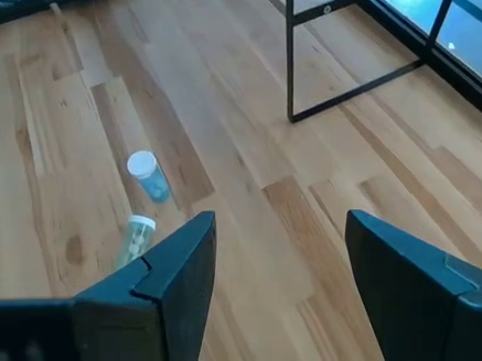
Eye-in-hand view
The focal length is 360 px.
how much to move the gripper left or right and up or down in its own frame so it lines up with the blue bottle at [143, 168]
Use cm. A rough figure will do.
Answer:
It's 11 centimeters left and 7 centimeters down in the gripper's frame.
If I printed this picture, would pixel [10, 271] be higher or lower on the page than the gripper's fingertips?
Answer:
In the picture, pixel [10, 271] appears lower than the gripper's fingertips.
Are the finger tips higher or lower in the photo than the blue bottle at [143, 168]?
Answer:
The finger tips are lower in the photo.
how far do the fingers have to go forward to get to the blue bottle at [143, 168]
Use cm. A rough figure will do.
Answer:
21 centimeters.
